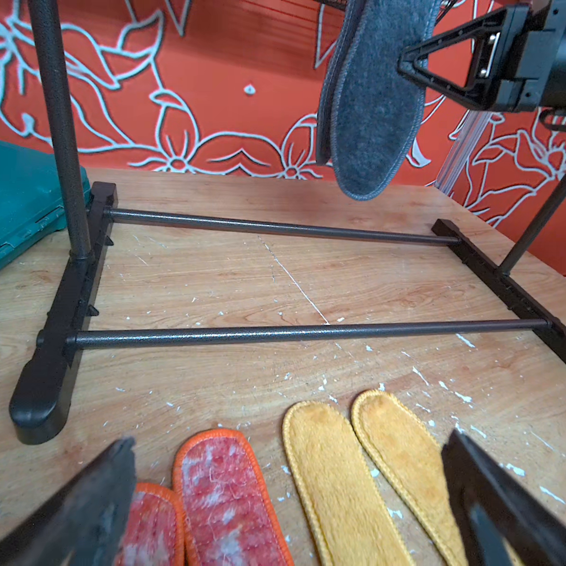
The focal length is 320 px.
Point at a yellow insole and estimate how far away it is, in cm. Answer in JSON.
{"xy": [356, 533], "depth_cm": 20.5}
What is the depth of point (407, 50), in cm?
27.3
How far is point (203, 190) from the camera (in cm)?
51.5
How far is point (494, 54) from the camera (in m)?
0.237
